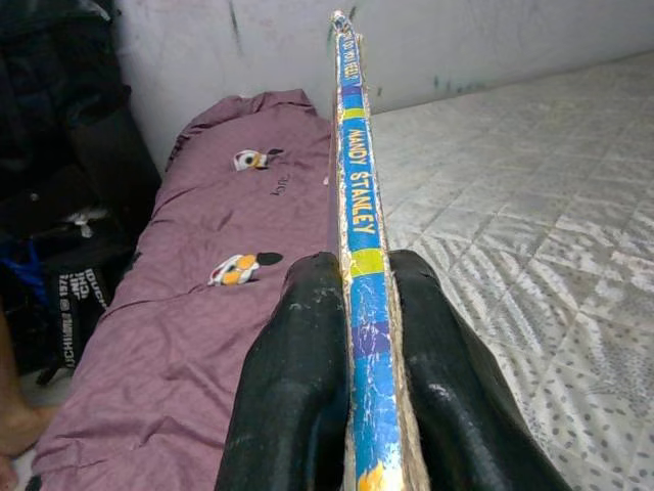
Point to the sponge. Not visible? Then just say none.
none
At which pixel can you see the thin book, and how far away, in cm? Not visible? Then just say none.
(358, 224), 9 cm
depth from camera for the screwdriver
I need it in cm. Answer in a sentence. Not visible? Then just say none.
none
